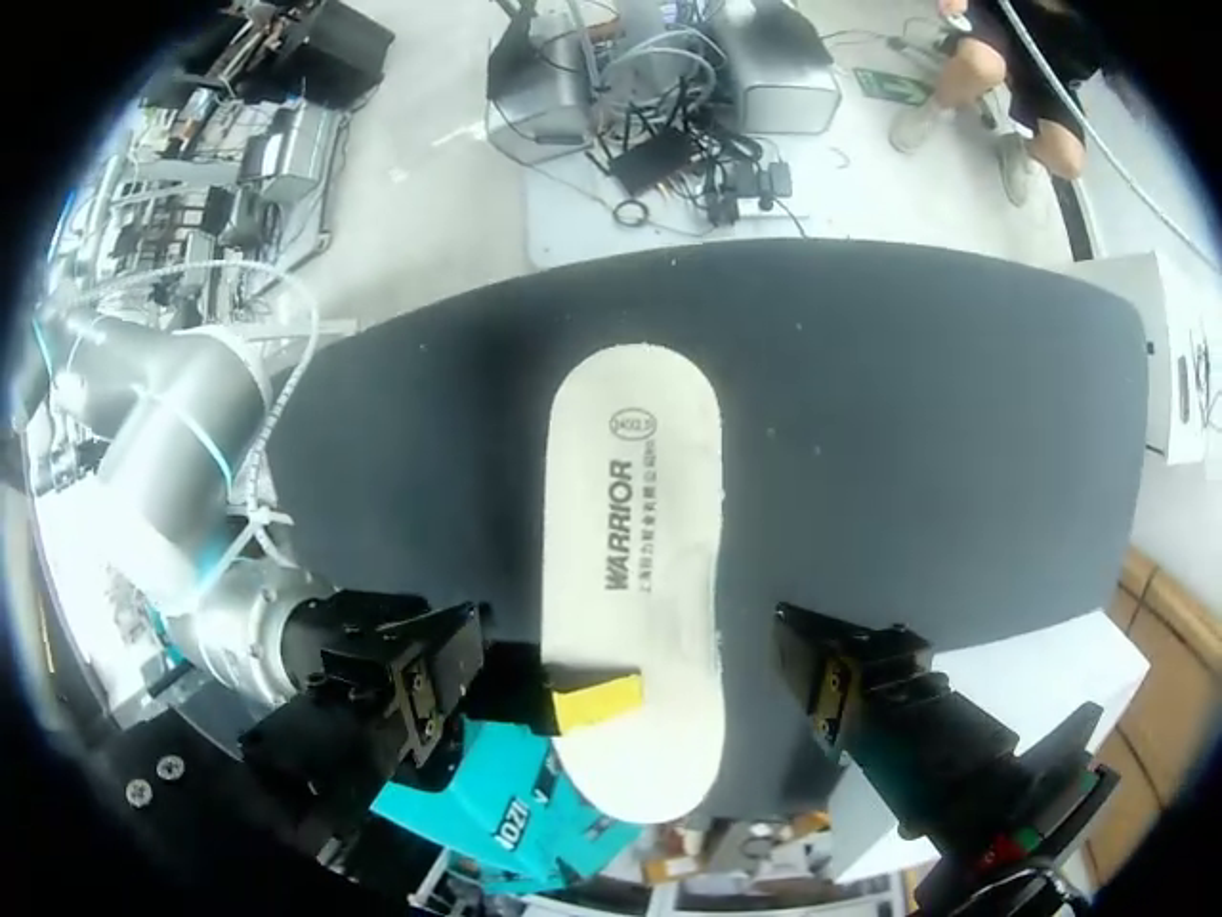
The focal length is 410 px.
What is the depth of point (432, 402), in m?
0.327
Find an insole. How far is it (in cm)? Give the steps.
Location: (634, 434)
Endpoints: (544, 584), (714, 582)
Apparent span = √((714 - 544)² + (584 - 582)²) = 170 px
Actual span ≈ 6.7 cm
Distance from the camera = focal length · actual span / apparent span = 410 · 6.7 / 170 = 16.2 cm
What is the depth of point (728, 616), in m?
0.318
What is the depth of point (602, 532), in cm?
15.2
